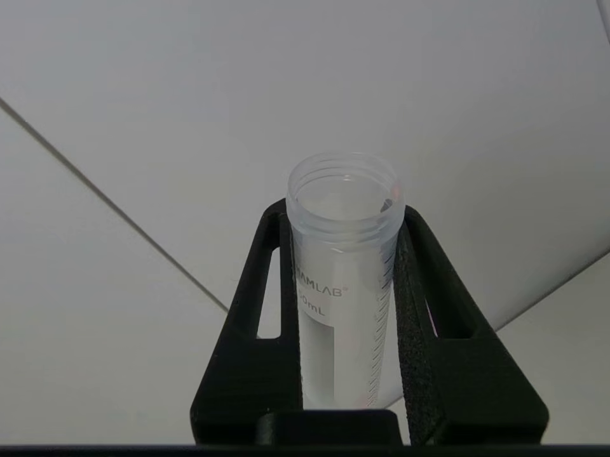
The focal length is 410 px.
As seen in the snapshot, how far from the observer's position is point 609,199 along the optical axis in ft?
1.336

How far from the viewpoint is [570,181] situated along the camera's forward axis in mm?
389

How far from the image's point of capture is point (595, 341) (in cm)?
36.8

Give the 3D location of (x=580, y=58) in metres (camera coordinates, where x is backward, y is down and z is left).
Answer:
(-0.335, -0.141, -0.228)

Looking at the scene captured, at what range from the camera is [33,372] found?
35.8 centimetres

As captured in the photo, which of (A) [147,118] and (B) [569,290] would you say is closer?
(A) [147,118]

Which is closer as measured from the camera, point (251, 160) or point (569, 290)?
point (251, 160)

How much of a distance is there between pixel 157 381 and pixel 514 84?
1.353ft

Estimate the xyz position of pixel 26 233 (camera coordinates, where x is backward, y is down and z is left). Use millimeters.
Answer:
(-304, 4, 208)

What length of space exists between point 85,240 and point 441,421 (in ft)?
1.035

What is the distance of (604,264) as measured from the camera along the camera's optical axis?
41.1 cm

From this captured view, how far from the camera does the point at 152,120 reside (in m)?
0.284

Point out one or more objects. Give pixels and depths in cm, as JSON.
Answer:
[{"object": "empty tube", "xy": [342, 280], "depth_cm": 11.5}]

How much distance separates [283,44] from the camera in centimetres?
28.5

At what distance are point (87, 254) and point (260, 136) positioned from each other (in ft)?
0.538

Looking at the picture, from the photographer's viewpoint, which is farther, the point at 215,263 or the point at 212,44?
the point at 215,263

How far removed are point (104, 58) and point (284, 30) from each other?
120 millimetres

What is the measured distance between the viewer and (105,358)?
1.203 feet
